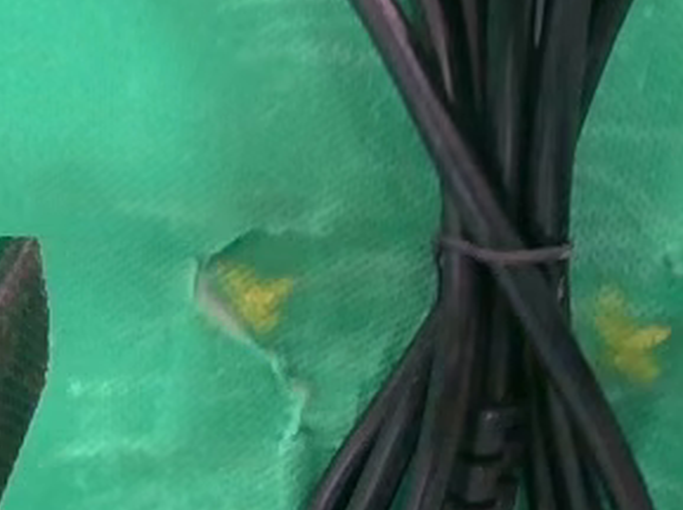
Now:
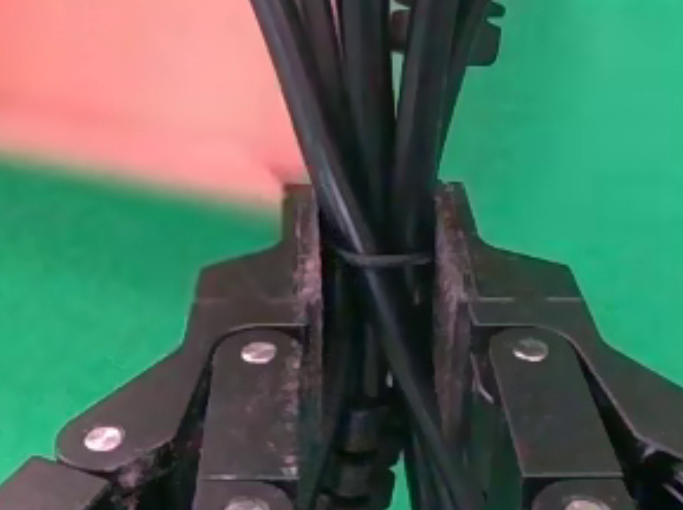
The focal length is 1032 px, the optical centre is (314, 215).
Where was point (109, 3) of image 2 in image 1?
out of view
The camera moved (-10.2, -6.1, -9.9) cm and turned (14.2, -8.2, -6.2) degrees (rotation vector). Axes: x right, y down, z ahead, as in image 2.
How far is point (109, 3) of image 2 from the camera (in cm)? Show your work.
In image 1: out of view, so can't triangulate
Depth ≈ 34.8 cm
